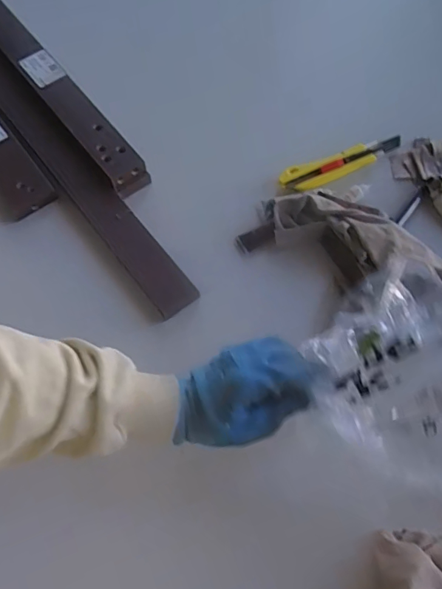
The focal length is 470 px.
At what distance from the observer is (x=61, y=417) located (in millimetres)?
371

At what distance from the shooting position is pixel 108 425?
37.8 centimetres

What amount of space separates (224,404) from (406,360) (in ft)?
0.577

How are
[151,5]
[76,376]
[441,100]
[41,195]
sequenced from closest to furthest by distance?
[76,376], [41,195], [151,5], [441,100]

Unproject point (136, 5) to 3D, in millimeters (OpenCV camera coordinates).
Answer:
(-246, -847, 1381)

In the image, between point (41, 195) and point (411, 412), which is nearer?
point (411, 412)

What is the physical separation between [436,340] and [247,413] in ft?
0.618

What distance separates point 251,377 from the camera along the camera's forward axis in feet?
1.320

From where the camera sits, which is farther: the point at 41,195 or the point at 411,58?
the point at 411,58

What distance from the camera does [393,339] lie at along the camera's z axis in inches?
16.94

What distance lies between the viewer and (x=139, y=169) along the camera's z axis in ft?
2.022

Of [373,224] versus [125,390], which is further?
[373,224]

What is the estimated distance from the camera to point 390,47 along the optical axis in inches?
71.76

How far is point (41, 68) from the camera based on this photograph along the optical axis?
692 mm

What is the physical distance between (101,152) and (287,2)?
1.225m

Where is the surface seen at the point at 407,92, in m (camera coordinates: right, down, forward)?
(0.741, -0.802, 1.872)

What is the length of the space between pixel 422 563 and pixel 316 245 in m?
0.348

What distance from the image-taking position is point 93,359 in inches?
15.67

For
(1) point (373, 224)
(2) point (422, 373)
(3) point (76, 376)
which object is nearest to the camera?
(3) point (76, 376)

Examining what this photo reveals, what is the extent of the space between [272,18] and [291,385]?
146.3cm

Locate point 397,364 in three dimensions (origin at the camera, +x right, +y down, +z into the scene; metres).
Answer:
(0.163, 0.064, 0.437)

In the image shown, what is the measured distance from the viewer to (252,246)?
0.600 meters

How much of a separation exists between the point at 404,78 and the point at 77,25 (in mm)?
1240
